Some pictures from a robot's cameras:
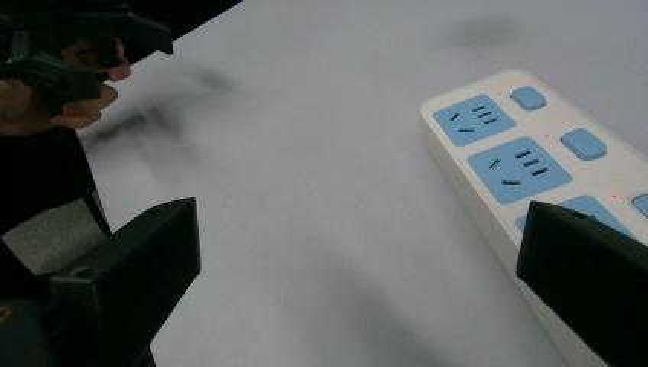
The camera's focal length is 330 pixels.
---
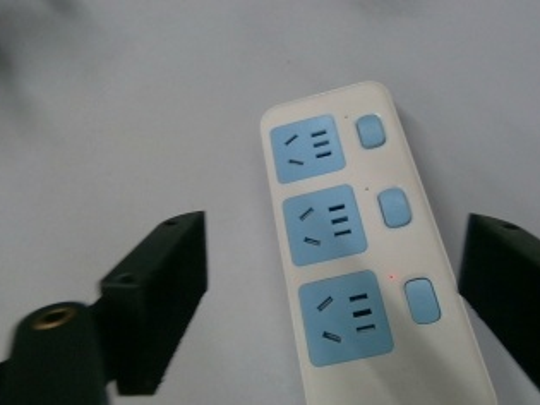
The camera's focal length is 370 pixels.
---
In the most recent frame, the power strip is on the right.
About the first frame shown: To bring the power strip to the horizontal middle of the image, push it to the left.
